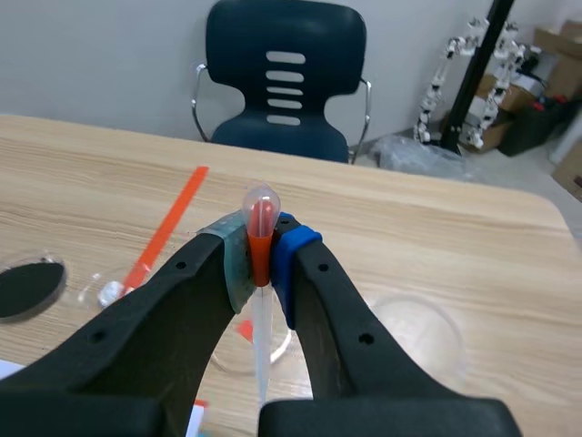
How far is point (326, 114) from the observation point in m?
1.48

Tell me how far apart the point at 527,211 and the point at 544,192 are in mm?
1364

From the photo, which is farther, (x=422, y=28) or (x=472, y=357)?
(x=422, y=28)

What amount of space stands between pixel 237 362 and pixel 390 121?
1550mm

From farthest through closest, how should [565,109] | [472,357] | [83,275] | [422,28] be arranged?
[565,109] > [422,28] > [83,275] > [472,357]

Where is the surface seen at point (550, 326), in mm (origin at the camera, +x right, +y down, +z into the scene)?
(276, 119, 382)

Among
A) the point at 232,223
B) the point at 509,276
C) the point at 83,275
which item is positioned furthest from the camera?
the point at 509,276

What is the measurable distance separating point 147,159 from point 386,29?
1.13 metres

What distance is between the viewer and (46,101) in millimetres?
1001

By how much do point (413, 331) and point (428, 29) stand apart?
1391 mm

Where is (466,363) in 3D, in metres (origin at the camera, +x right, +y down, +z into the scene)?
(0.168, 0.145, 0.348)

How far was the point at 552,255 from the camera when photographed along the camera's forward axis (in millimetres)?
452

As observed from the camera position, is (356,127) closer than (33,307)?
No

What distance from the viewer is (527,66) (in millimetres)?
1737

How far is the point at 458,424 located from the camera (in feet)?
0.15

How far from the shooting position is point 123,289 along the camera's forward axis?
0.38 meters

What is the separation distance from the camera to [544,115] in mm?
1673

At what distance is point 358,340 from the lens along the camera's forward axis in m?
0.07

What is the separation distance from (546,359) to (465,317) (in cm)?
8.4

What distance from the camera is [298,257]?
0.308ft

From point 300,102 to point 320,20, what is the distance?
25.4cm

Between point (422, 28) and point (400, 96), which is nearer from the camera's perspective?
point (422, 28)

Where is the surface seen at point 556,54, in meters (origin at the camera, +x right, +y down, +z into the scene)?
(1.240, -0.772, 1.670)
